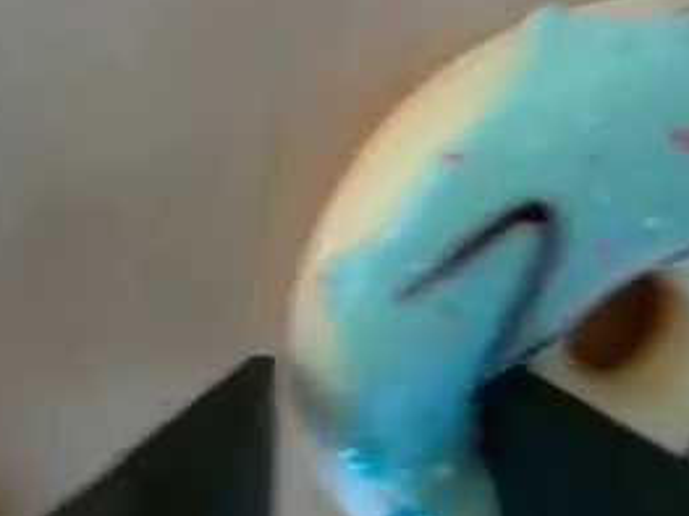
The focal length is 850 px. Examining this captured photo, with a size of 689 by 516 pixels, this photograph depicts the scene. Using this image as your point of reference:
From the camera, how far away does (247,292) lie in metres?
0.128

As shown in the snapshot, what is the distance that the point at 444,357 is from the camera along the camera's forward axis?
9.5 centimetres

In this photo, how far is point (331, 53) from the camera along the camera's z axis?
0.122m

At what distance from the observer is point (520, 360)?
0.100 meters

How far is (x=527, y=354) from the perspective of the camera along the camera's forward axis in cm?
9.8

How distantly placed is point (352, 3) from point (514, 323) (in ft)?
0.175

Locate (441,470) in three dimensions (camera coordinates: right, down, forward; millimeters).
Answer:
(11, 25, 99)

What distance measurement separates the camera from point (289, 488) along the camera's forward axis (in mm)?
139

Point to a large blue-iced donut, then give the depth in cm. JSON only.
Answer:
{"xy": [671, 250], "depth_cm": 9.8}

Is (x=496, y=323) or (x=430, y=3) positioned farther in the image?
(x=430, y=3)

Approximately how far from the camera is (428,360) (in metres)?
0.094

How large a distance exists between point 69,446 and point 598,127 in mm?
89

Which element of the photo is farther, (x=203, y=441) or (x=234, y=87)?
(x=234, y=87)

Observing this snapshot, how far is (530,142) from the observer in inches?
3.61

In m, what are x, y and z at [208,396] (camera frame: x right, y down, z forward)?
(-0.015, 0.015, 0.090)

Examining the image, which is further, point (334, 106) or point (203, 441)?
point (334, 106)

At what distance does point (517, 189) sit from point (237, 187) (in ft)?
0.153

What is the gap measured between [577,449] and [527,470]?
12 mm
